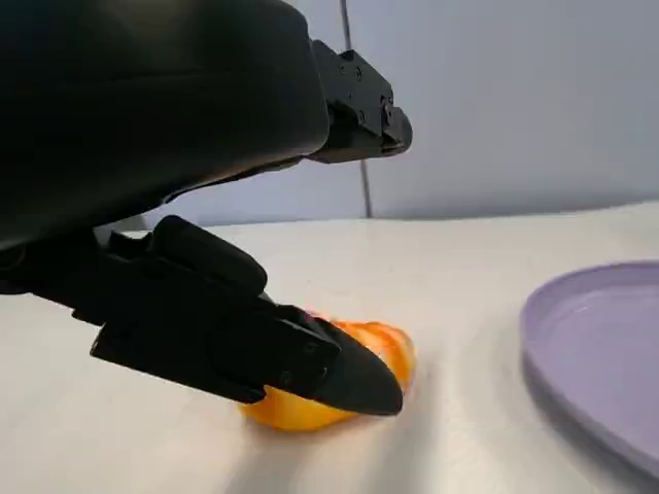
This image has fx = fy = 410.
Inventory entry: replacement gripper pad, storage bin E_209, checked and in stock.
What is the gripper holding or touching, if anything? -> Its lower finger overlaps an orange-and-yellow object, but whether it is actually touching or holding it is unclear from this view.
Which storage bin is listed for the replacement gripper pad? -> The replacement gripper pad is listed in storage bin E_209.
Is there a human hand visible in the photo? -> No, there is no human hand in view.
The spot at pixel [429, 317] or the point located at [293, 413], farther from camera? Answer in a sentence. -> It's the spot at pixel [429, 317].
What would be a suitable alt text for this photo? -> A black robotic gripper near an orange-and-yellow object on a pale surface, with a purple plate to the right.
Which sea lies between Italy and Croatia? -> The Adriatic Sea lies between Italy and Croatia.
Please identify which of the spot at pixel [15, 330] and the spot at pixel [443, 436] is nearest the camera. Tell me briefly. -> The spot at pixel [443, 436], by the look of it.
Guess how far the spot at pixel [293, 298] is from the lens. (Unit: centimeters) Roughly is fine. Tell me briefly. -> Roughly 37 centimeters.
